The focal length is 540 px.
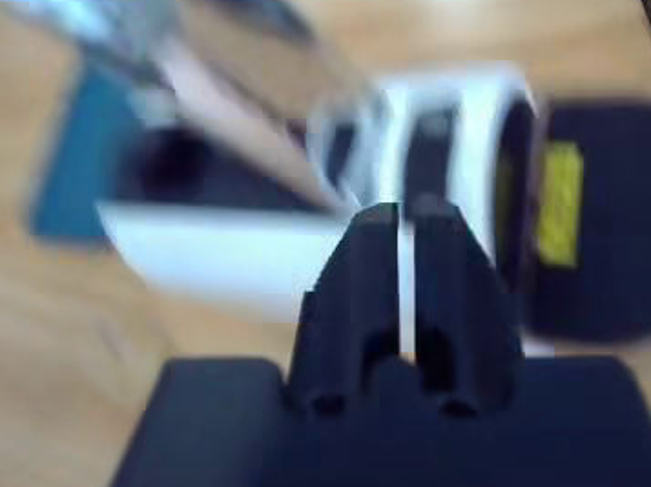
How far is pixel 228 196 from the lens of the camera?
23.9cm

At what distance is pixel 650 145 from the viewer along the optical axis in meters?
0.19

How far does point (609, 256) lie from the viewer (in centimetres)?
19.1

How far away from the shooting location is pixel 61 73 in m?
0.74

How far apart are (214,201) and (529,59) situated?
0.969ft

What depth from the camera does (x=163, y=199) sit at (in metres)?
0.26

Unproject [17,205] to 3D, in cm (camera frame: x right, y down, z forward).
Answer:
(-37.2, -4.7, 70.9)

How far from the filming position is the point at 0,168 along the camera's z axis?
747 mm

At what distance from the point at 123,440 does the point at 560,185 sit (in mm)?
466

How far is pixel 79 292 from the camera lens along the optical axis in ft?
1.99

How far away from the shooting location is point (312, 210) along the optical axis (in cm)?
20.8

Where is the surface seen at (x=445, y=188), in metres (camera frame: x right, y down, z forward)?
(0.040, -0.018, 0.178)

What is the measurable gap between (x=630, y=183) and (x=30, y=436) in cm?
61.0

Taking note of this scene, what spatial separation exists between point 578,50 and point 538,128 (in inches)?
8.95

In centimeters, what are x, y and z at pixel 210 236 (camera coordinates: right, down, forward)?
(-4.8, -0.3, 23.9)

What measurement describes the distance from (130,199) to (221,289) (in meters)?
0.06

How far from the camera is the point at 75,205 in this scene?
64.5cm

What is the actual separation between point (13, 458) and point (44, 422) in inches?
2.09
